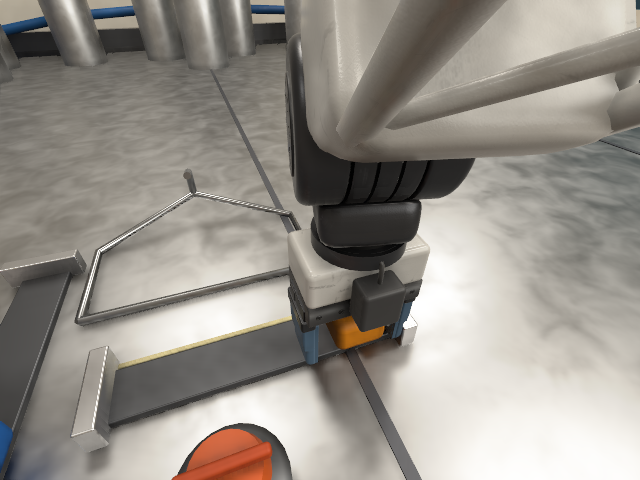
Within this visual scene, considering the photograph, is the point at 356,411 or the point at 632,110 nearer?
the point at 632,110

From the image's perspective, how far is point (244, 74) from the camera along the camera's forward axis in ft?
4.37

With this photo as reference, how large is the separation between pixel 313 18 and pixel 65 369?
36.2cm

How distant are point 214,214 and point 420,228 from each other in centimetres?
31.1

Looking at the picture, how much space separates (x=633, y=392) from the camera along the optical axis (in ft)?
0.93

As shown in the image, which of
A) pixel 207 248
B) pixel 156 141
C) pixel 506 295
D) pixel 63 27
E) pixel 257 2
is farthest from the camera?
pixel 257 2

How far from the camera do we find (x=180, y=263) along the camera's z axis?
42.0 cm

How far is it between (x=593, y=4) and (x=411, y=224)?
13.0 centimetres

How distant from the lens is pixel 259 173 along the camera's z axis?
621 millimetres

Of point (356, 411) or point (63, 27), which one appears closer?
point (356, 411)

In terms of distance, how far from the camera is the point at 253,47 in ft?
5.62

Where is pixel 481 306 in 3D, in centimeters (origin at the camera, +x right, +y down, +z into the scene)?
(17.7, 7.3, 36.1)

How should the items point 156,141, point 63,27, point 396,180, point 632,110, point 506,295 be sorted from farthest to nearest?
1. point 63,27
2. point 156,141
3. point 506,295
4. point 396,180
5. point 632,110

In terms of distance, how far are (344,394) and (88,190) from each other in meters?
0.56

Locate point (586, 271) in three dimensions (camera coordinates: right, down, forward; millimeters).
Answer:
(326, 39, 404)

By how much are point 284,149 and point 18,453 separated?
0.60m

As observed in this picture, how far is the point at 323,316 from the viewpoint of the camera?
0.24 metres

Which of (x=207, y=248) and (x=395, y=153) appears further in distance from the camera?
(x=207, y=248)

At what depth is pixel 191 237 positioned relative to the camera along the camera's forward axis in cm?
46.4

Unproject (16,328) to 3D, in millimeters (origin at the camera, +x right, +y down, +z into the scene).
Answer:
(-305, 89, 332)

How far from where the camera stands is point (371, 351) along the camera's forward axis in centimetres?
31.7

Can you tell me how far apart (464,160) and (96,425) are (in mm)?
302

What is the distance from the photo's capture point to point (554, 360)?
1.011ft
